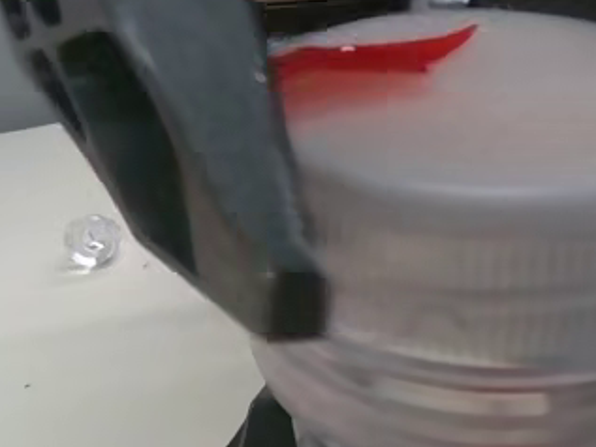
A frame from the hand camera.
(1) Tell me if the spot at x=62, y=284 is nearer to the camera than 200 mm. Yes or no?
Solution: No.
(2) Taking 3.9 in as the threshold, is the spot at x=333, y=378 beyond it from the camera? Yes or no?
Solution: No.
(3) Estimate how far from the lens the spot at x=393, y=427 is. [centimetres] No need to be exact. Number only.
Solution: 5
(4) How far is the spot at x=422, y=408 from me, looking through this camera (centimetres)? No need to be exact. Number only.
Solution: 5
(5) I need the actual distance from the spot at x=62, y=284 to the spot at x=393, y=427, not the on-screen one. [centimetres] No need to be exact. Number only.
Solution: 39
